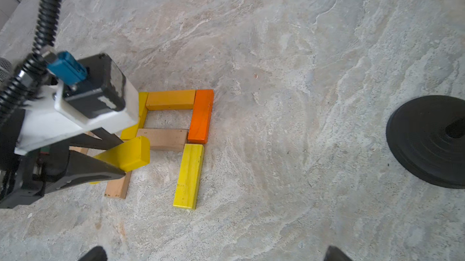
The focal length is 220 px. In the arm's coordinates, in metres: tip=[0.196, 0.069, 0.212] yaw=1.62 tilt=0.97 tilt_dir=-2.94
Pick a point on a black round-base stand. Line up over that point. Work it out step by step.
Black round-base stand: pixel (446, 137)
Where the gripper would land: (248, 256)
Gap right in the picture ~ 0.249 m
Gap up in the picture ~ 0.121 m
Picture right, in the arm's axes = (cos(yaw), sin(yaw)) = (cos(1.62), sin(1.62)) = (-0.049, 0.999)
Picture up, in the arm's axes = (-sin(yaw), cos(yaw)) = (-0.999, -0.049)
Move = gap right * picture right + gap up * picture up = 0.249 * (-0.049, 0.999) + 0.121 * (-0.999, -0.049) = (-0.133, 0.243) m
Goal = tip + move = (0.196, 0.069) + (-0.133, 0.243) = (0.063, 0.312) m
Distance to move = sqrt((-0.133)**2 + 0.243**2) = 0.277 m
Lined up to begin with (within 0.02 m)? 0.277 >= 0.02, so no
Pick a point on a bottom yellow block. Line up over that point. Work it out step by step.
Bottom yellow block: pixel (185, 199)
Where the gripper would land: (248, 256)
Gap right in the picture ~ -0.081 m
Gap up in the picture ~ 0.064 m
Picture right, in the arm's axes = (cos(yaw), sin(yaw)) = (cos(1.62), sin(1.62)) = (-0.049, 0.999)
Picture up, in the arm's axes = (-sin(yaw), cos(yaw)) = (-0.999, -0.049)
Move = gap right * picture right + gap up * picture up = -0.081 * (-0.049, 0.999) + 0.064 * (-0.999, -0.049) = (-0.060, -0.084) m
Goal = tip + move = (0.196, 0.069) + (-0.060, -0.084) = (0.136, -0.015) m
Distance to move = sqrt((-0.060)**2 + (-0.084)**2) = 0.103 m
Lined up to begin with (within 0.02 m)? 0.103 >= 0.02, so no
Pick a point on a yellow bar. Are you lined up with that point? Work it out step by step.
Yellow bar: pixel (170, 99)
Where the gripper would land: (248, 256)
Gap right in the picture ~ -0.119 m
Gap up in the picture ~ 0.226 m
Picture right, in the arm's axes = (cos(yaw), sin(yaw)) = (cos(1.62), sin(1.62)) = (-0.049, 0.999)
Picture up, in the arm's axes = (-sin(yaw), cos(yaw)) = (-0.999, -0.049)
Move = gap right * picture right + gap up * picture up = -0.119 * (-0.049, 0.999) + 0.226 * (-0.999, -0.049) = (-0.220, -0.130) m
Goal = tip + move = (0.196, 0.069) + (-0.220, -0.130) = (-0.024, -0.061) m
Distance to move = sqrt((-0.220)**2 + (-0.130)**2) = 0.256 m
Lined up (within 0.02 m)? 0.256 >= 0.02, so no
